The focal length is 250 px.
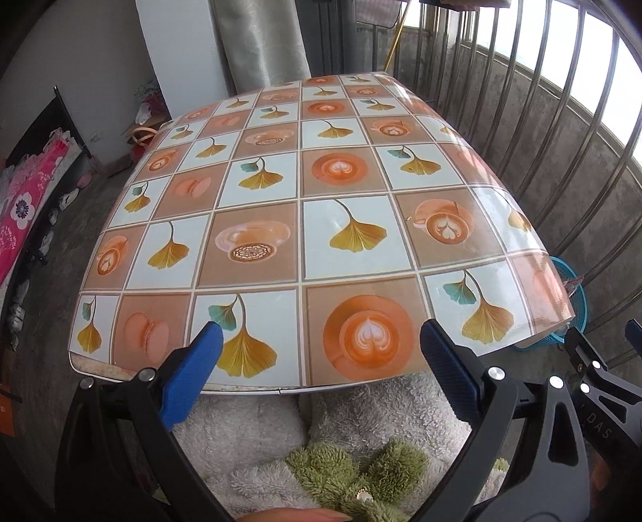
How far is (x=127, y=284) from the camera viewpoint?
0.206 meters

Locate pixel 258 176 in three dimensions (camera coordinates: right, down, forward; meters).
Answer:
(-0.076, -0.104, 0.284)

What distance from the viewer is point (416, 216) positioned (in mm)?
230

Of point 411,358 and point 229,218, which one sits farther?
point 229,218

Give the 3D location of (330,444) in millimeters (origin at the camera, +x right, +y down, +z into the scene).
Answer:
(9, 176, 189)

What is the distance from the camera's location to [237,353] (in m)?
0.169

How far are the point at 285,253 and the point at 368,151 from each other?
0.605 feet

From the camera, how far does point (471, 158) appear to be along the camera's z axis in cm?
27.8

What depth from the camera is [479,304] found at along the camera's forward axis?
173 millimetres

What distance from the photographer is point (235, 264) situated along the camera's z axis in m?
0.214

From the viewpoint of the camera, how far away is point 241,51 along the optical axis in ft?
1.975

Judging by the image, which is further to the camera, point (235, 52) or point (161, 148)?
point (235, 52)

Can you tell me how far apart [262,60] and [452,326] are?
966 mm

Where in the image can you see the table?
(281, 209)

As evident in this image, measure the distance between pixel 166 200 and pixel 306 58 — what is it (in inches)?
33.81

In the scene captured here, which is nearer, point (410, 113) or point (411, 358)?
point (411, 358)

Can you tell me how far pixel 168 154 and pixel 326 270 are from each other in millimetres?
371

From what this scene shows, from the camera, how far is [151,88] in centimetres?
81.8
